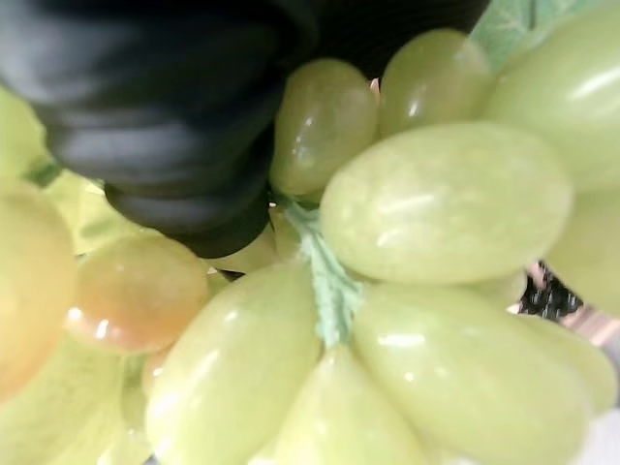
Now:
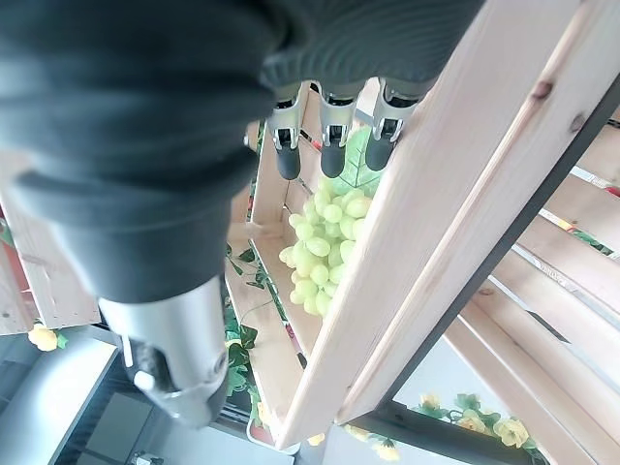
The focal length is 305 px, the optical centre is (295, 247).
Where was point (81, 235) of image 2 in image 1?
moved
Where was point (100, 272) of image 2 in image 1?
moved
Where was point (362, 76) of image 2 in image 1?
moved
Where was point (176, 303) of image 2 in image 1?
moved
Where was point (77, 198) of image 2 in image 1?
moved
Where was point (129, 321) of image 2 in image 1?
moved
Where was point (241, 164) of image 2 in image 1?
on the gripper
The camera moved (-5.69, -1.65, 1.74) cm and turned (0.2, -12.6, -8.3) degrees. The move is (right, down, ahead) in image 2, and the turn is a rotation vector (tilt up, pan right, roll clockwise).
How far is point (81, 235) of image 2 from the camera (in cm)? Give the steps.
Same point in image 1: it moved, so can't triangulate
Depth ~ 5.7 cm
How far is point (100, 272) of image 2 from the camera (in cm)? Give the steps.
Same point in image 1: it moved, so can't triangulate
Depth ~ 6.3 cm
